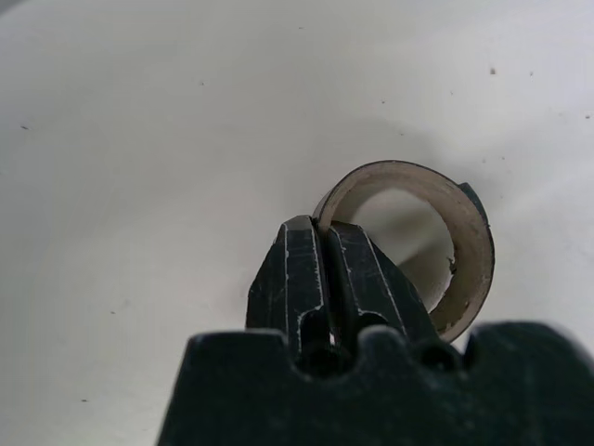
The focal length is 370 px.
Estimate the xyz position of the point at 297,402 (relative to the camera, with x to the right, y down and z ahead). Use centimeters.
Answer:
(0.0, 2.5, 4.9)

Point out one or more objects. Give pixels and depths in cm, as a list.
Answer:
- tape roll [435, 252]: 11.2 cm

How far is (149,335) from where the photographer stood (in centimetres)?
10.6

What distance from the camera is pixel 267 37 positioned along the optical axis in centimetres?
11.3

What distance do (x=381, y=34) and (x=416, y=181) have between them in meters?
0.048

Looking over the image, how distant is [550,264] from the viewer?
0.114 metres

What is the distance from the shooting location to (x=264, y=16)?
0.371 feet

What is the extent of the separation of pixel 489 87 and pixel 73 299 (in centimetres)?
14.3

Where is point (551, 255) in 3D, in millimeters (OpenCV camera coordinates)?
(81, 11, 115)

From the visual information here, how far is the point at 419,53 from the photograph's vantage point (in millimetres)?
116

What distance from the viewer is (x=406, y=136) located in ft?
0.369

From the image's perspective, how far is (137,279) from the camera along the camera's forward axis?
0.349 ft

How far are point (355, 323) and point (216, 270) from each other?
0.054 metres

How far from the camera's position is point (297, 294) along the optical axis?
0.067m

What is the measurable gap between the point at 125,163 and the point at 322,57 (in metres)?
0.068
